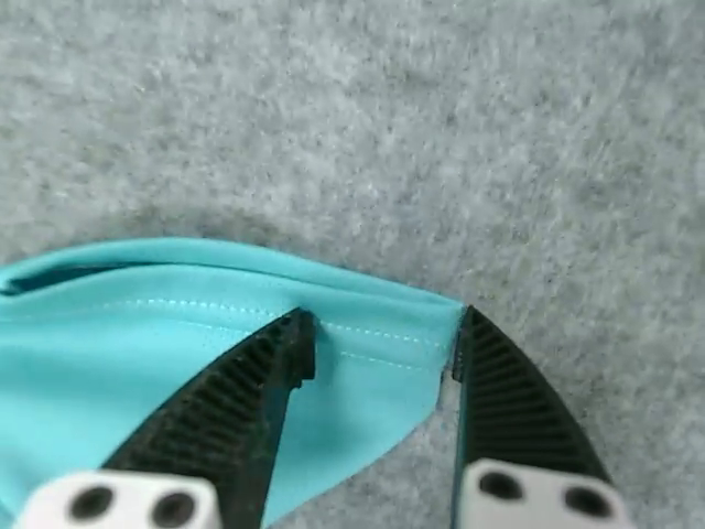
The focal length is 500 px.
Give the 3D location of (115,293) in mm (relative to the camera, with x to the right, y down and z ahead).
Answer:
(-55, 9, 119)

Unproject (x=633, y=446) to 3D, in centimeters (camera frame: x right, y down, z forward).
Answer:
(8.1, 5.4, 14.2)

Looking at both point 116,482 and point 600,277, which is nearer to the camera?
point 116,482

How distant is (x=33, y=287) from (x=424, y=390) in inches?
3.88

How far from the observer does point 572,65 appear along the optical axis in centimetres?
12.4

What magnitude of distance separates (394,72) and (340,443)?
0.09m

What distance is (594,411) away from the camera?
140mm

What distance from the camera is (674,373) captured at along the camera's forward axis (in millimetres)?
140

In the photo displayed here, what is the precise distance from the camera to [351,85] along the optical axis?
12.0 centimetres

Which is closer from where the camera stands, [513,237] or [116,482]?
[116,482]

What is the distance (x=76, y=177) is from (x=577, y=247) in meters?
0.13

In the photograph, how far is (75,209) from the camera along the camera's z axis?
0.397ft

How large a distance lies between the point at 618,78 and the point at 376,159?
0.211ft

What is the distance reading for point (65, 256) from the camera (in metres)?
0.12

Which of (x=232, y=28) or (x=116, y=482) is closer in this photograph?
(x=116, y=482)

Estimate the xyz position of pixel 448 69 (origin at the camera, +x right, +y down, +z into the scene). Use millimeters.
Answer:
(25, -45, 121)

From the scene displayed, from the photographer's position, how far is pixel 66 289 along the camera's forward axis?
11.7 cm

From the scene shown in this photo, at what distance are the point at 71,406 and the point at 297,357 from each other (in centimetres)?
5.7

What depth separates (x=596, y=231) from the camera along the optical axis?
132 millimetres

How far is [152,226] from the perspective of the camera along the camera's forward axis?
12.2 cm

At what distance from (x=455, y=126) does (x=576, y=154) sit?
33 millimetres
